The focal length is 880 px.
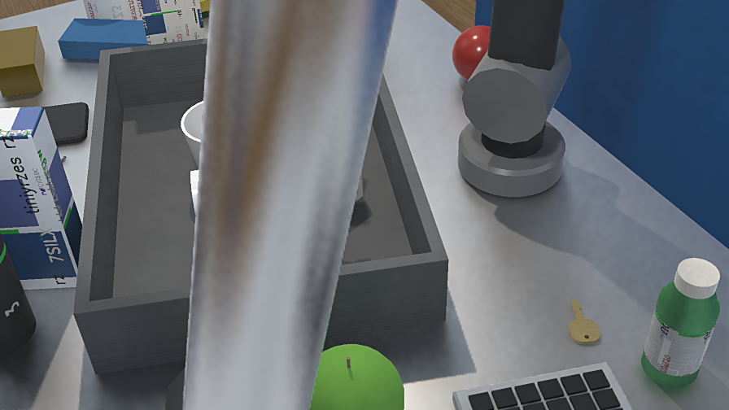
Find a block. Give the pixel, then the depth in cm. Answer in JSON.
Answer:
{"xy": [21, 61], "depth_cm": 103.8}

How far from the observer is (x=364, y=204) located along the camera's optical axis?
881 millimetres

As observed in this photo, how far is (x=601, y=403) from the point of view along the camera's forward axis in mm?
677

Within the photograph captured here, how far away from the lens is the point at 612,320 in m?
0.761

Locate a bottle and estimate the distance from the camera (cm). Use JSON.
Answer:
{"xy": [683, 324], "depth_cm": 65.9}

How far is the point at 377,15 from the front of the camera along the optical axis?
1.007 ft

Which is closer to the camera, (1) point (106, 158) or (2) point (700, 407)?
(2) point (700, 407)

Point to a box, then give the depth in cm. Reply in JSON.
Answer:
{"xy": [100, 37], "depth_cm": 110.1}

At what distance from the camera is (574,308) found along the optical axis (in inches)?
30.25

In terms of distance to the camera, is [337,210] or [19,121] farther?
[19,121]

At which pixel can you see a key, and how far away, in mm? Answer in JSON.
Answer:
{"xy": [582, 327], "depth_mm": 751}

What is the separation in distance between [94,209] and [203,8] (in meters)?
0.481

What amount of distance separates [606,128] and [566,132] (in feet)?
1.450

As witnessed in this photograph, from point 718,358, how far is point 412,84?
1.579 ft

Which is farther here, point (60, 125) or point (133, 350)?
point (60, 125)

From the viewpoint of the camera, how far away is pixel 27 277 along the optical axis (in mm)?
799

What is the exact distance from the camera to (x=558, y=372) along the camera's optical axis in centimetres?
70.3

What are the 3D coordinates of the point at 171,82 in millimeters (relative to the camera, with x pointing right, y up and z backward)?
(-222, 141, -1011)

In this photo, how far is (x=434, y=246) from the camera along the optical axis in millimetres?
729

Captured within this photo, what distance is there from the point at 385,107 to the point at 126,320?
337 millimetres

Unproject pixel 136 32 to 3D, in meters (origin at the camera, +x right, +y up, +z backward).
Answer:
(-0.288, 0.218, -1.107)
